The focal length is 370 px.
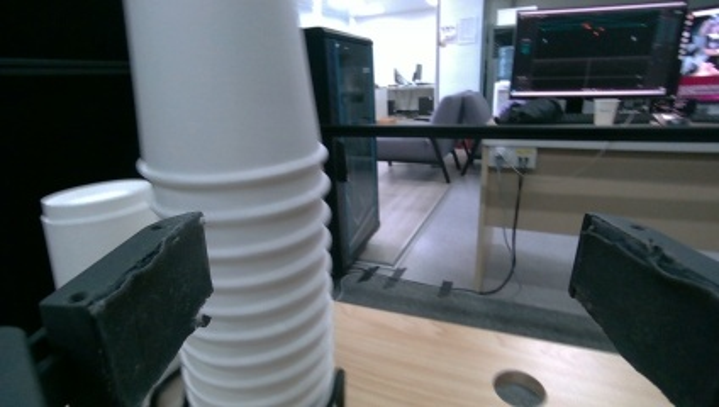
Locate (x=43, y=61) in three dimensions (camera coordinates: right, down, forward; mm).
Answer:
(-804, -361, 934)

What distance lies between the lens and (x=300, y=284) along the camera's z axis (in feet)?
0.592

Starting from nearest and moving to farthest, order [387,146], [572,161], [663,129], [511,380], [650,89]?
1. [511,380]
2. [663,129]
3. [572,161]
4. [650,89]
5. [387,146]

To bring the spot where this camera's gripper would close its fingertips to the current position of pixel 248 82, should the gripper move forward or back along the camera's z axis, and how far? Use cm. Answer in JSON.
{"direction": "forward", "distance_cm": 3.3}

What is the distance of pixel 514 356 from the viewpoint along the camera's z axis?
16.38 inches

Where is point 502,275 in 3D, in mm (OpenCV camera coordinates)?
(701, 352, 1786)

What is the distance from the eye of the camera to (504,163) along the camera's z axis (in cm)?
143.6

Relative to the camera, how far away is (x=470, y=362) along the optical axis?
412 millimetres

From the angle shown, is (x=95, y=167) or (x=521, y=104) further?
(x=521, y=104)

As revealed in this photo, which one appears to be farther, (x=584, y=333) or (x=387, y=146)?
(x=387, y=146)

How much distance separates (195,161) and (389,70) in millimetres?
4766

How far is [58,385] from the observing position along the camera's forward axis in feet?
0.165

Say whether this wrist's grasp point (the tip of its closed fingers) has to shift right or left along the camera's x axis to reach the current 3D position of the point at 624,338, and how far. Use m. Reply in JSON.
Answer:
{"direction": "right", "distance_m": 0.044}

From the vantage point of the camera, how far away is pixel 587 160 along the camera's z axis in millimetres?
1338

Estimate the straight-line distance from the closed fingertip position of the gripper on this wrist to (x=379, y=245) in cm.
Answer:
212.9

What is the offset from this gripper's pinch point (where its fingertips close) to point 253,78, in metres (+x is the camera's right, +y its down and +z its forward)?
(-0.050, -0.056, 0.034)

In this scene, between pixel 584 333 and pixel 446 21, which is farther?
pixel 446 21

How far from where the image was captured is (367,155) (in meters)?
2.037

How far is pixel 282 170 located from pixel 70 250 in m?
0.157

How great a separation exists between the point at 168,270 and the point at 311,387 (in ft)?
0.527

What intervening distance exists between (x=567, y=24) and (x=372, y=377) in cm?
169.0

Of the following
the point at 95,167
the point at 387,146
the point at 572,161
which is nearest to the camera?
the point at 95,167

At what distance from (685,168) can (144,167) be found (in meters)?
1.625

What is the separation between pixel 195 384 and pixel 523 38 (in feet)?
5.836

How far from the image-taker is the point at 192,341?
183 mm

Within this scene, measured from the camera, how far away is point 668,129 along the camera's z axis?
0.921 meters

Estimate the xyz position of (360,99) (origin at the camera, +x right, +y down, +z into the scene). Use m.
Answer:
(0.010, -0.529, 1.874)
